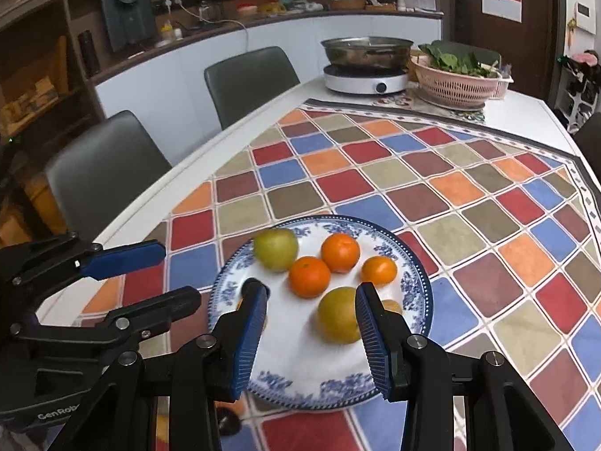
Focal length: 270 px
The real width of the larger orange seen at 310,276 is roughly 4 cm.
